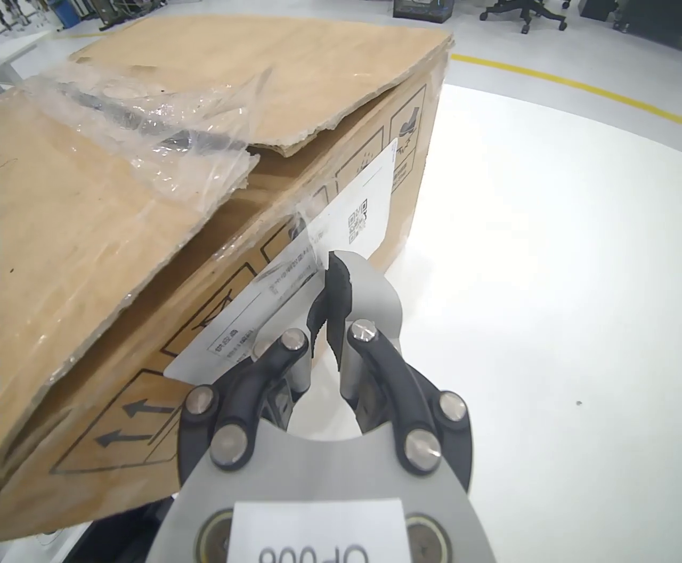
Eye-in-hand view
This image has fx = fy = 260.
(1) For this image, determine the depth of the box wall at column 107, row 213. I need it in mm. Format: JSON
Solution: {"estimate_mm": 71}
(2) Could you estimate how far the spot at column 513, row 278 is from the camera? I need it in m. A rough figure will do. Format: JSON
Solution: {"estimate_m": 0.22}
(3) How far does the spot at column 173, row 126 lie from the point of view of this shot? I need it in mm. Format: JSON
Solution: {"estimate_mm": 85}
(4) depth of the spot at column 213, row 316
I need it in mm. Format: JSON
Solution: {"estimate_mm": 82}
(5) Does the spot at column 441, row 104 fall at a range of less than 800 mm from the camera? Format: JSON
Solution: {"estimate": true}
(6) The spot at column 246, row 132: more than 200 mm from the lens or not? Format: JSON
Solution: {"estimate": false}
